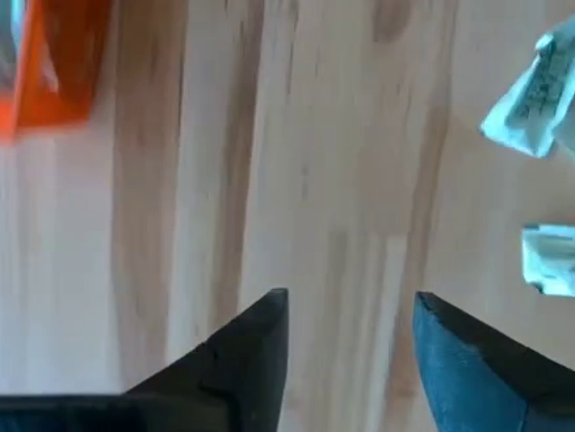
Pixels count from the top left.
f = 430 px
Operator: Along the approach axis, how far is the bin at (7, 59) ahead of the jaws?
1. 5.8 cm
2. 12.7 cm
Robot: 2
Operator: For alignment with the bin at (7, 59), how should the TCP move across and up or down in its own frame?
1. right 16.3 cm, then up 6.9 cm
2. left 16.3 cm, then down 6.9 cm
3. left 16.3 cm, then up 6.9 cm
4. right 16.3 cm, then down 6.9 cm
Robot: 3
